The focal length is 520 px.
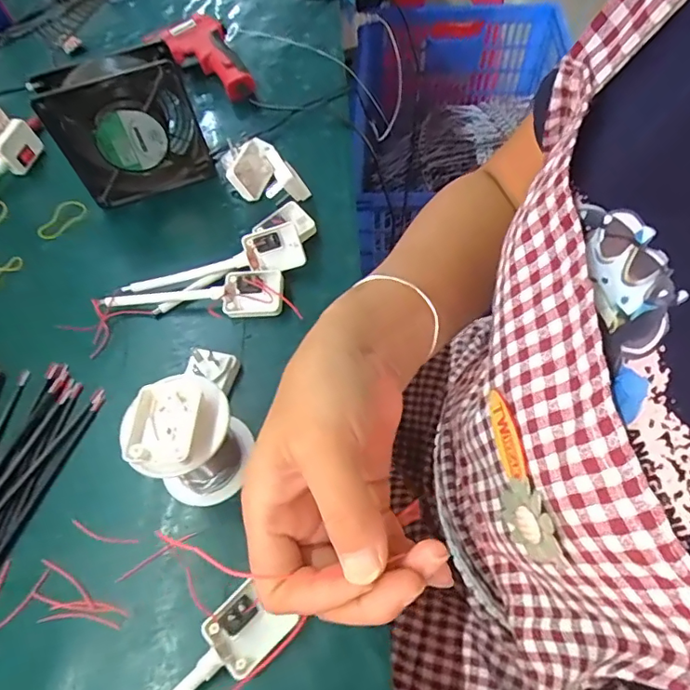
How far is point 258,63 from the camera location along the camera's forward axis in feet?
2.039

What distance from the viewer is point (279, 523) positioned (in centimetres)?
21.4

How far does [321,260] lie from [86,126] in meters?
0.240

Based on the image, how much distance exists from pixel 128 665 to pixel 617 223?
0.345 metres

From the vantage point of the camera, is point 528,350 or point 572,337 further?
point 528,350

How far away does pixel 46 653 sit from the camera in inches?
12.12

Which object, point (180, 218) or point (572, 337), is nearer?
point (572, 337)

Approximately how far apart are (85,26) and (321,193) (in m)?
0.386

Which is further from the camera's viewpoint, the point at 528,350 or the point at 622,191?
the point at 528,350

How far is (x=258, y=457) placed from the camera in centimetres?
22.0

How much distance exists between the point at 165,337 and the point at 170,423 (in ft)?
0.447

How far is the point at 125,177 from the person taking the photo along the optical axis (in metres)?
0.499

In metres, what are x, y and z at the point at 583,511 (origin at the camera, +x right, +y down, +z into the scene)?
(0.084, 0.059, 0.182)

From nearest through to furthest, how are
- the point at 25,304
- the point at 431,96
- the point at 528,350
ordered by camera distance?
the point at 528,350 → the point at 25,304 → the point at 431,96

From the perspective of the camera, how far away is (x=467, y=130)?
1.192m

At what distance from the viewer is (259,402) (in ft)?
1.292

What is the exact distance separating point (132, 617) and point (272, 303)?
239 millimetres

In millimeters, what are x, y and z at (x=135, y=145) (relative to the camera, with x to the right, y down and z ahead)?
(-191, -182, 471)

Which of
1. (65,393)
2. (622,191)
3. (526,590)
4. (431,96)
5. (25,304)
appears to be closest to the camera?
(622,191)

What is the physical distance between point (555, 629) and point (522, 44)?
54.03 inches

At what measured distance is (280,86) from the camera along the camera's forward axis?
597mm

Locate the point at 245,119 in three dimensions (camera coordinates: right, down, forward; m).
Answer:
(-0.111, -0.251, 0.575)

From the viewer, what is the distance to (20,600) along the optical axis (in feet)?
1.074
